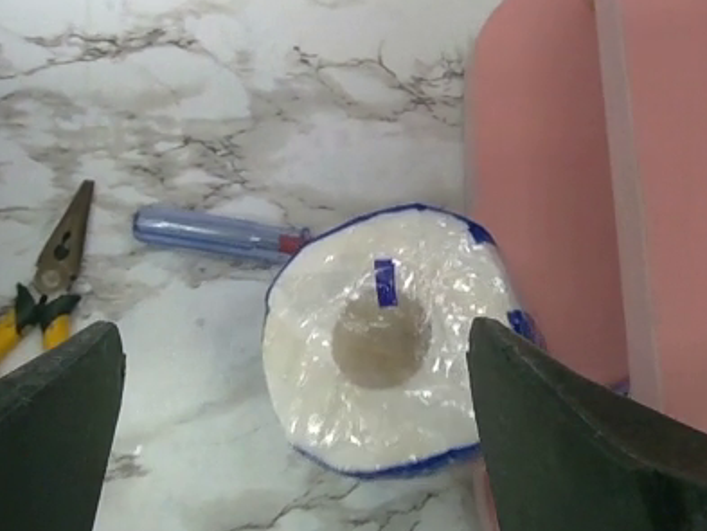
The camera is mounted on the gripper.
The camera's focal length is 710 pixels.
Would the white roll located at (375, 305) need a longer hook than the marble to pull it in to the camera?
(1) yes
(2) no
Answer: (2)
Is the claim 'the white roll is nearer the camera than the marble' true?
(1) no
(2) yes
Answer: (2)
